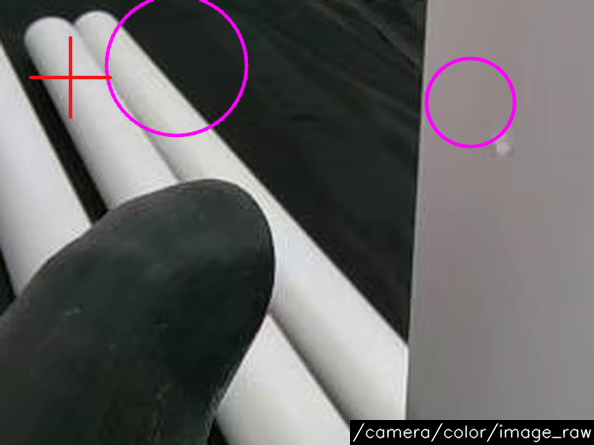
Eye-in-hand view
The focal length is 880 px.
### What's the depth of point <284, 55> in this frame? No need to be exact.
53 centimetres, roughly.

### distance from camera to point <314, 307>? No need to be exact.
That's 31 centimetres.

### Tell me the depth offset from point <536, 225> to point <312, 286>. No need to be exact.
Approximately 26 centimetres.

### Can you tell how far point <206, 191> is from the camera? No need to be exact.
Close to 9 centimetres.

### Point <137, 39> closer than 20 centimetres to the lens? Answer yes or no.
no

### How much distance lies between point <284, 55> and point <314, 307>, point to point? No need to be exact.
Somewhere around 25 centimetres.

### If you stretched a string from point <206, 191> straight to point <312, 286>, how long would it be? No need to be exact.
Somewhere around 23 centimetres.

